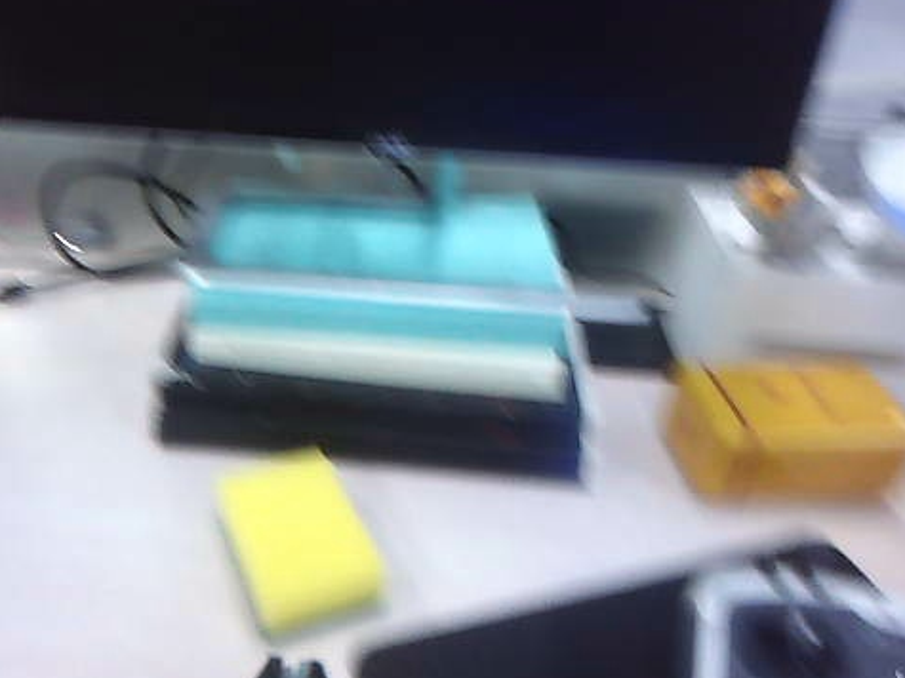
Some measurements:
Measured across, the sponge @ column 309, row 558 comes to 7.3 centimetres.
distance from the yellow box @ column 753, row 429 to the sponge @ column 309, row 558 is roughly 29.0 centimetres
